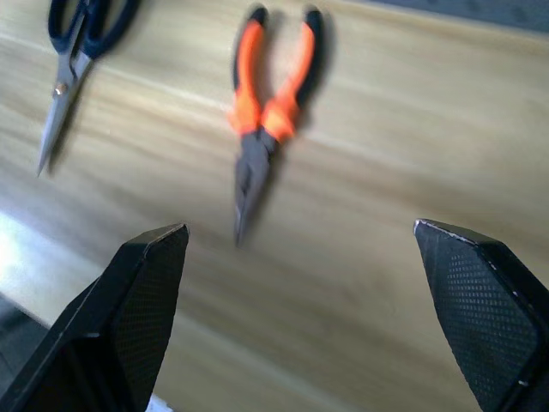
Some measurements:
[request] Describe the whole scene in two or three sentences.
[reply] A pair of pliers with orange and black handles and a pair of scissors with dark blue handles lie on a light wood-grain surface. Two black gripper fingers with textured inner pads reach in from the lower left and right. The picture is slightly blurry, and bright light reflects off the surface at the left.
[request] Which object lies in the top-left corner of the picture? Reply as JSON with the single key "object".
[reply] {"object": "scissors"}
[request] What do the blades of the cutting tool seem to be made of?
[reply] Metal
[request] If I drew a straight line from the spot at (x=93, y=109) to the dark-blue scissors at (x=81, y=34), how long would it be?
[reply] 7.0 centimetres.
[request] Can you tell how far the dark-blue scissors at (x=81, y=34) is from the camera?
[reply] 26.8 centimetres.
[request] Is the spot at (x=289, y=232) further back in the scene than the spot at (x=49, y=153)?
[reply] No.
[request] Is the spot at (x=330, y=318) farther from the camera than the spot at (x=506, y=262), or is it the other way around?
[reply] The spot at (x=330, y=318).
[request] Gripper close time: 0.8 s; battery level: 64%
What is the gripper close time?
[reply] 0.8 s
